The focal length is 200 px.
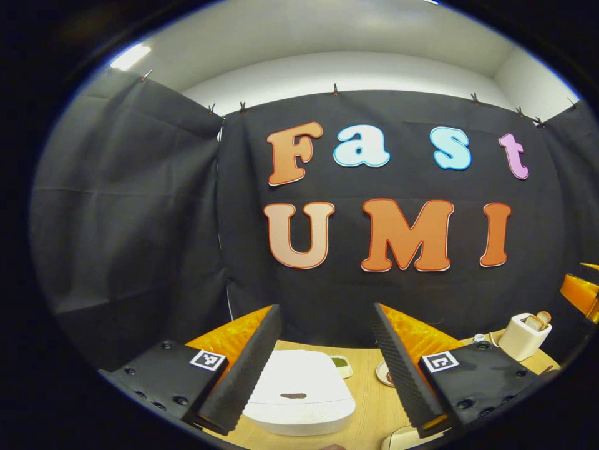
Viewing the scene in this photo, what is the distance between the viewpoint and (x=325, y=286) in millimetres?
775

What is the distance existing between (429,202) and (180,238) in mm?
994

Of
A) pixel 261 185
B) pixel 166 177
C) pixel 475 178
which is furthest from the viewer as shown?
pixel 261 185

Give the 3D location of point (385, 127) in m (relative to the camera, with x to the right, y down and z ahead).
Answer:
(0.342, -0.464, 0.676)

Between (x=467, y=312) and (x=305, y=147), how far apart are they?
3.429 feet

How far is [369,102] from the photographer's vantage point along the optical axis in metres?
0.710

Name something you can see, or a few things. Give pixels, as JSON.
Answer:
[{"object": "wooden table", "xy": [367, 406]}, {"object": "white rice cooker", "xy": [299, 394]}]

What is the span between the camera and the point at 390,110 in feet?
2.184

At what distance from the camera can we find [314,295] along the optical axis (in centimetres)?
79.8

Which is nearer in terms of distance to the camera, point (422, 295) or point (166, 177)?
point (422, 295)

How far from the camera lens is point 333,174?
76.9 cm

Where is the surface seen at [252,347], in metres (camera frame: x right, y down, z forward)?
(-0.028, 0.073, 0.087)

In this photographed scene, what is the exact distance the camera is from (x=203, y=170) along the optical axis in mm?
895

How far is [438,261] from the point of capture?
0.575 m

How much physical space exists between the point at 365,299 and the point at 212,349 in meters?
0.736

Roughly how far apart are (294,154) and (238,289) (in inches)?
31.81

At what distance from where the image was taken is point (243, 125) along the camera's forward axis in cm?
96.4

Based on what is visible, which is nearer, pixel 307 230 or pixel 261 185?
pixel 307 230
